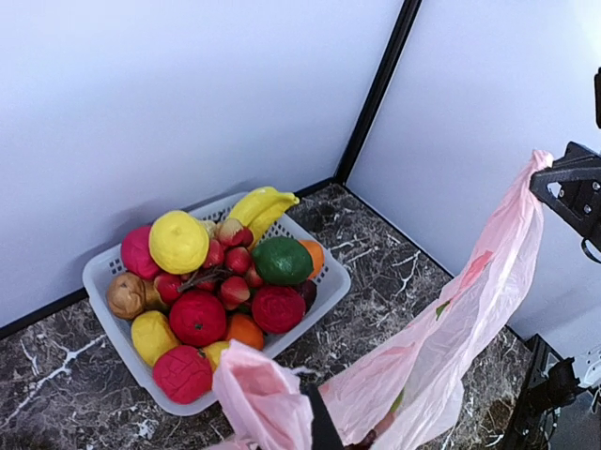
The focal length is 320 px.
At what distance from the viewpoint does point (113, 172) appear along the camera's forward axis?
0.407 metres

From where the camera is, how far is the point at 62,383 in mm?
351

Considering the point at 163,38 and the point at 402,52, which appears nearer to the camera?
the point at 163,38

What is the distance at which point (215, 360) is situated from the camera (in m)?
0.364

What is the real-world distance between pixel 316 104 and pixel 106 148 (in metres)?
0.433

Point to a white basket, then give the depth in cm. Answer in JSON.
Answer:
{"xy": [331, 285], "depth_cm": 52.0}

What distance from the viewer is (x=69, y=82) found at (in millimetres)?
279

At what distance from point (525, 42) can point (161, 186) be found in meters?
0.759

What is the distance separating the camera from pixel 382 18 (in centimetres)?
58.8

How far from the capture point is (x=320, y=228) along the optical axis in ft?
2.409

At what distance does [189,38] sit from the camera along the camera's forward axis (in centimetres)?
35.6

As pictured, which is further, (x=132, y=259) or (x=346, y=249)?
(x=346, y=249)

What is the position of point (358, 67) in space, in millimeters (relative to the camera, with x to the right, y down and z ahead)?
(149, -358, 659)

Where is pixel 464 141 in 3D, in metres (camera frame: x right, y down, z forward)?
(0.399, -0.197, 0.658)

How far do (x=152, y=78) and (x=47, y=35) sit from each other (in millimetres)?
154

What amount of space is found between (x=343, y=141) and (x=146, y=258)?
619 mm

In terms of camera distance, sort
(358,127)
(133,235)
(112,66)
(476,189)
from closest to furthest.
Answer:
(112,66), (133,235), (476,189), (358,127)

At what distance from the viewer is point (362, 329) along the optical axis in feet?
1.853
